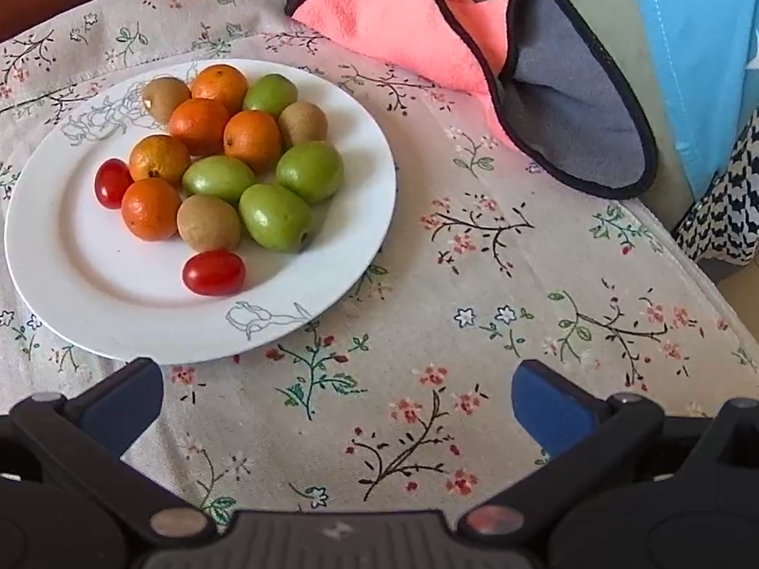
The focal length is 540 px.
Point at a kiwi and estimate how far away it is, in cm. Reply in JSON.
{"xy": [208, 222], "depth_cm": 23.2}
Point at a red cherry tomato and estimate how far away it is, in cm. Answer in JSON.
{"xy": [217, 271], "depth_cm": 22.5}
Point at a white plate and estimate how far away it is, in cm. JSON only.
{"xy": [108, 291], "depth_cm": 23.3}
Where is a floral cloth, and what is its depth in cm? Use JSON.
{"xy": [381, 405], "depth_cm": 21.0}
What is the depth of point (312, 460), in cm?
19.7
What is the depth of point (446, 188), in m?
0.281
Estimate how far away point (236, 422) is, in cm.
20.6
